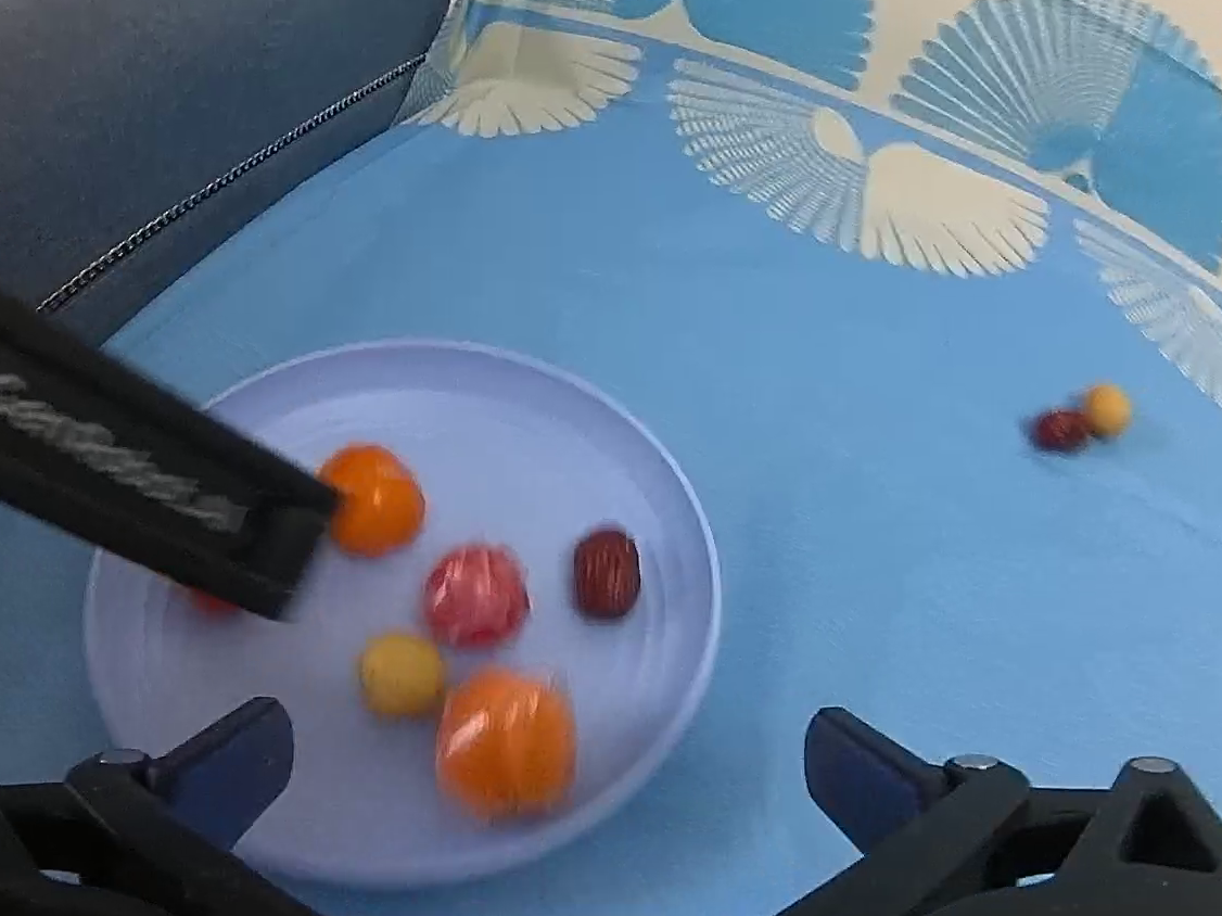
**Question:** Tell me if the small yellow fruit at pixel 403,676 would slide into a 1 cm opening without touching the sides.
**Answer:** No

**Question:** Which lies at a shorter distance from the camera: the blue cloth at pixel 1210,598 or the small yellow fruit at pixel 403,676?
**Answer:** The small yellow fruit

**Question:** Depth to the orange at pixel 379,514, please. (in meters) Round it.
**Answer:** Approx. 0.26 m

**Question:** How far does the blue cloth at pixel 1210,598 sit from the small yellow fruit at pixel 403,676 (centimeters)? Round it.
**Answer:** Approx. 35 cm

